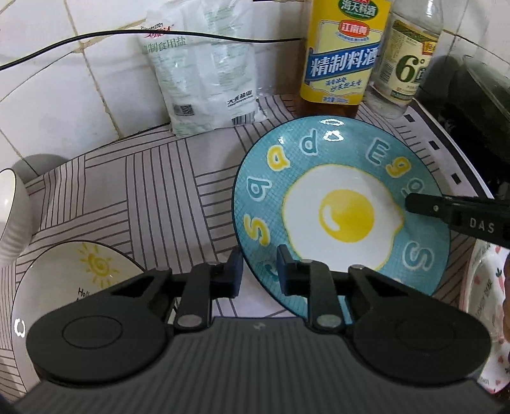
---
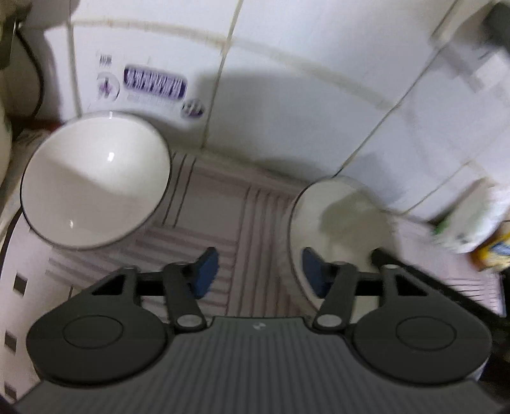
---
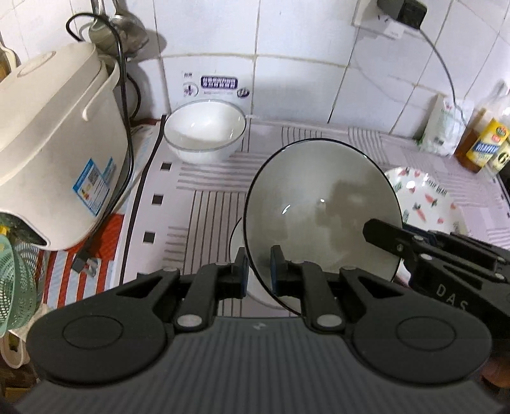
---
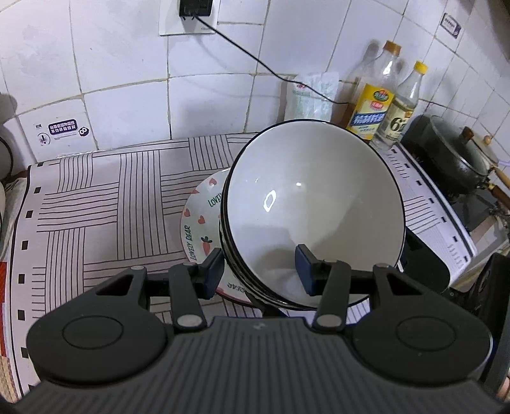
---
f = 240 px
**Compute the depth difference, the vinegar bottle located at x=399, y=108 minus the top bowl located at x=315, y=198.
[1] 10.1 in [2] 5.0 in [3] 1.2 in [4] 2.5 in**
[1]

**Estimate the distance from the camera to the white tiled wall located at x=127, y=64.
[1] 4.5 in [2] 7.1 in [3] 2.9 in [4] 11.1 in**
[4]

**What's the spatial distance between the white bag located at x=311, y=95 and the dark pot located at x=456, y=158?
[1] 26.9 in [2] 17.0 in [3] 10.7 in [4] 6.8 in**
[2]

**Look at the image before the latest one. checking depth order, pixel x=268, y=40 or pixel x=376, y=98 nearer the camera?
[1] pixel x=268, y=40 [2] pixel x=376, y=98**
[1]

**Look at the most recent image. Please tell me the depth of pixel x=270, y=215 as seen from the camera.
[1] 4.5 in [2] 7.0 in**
[2]

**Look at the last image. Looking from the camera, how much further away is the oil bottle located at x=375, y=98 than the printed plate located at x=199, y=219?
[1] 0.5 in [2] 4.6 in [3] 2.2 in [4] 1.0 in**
[2]

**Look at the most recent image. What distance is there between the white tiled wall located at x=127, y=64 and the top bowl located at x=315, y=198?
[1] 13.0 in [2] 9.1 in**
[1]

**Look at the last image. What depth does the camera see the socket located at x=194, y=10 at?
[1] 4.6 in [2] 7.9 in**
[2]

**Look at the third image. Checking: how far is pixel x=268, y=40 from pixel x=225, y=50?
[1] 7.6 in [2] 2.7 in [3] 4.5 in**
[2]

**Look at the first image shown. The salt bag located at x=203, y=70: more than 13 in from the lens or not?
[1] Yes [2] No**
[2]

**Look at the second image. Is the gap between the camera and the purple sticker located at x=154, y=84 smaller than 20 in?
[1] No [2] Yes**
[2]

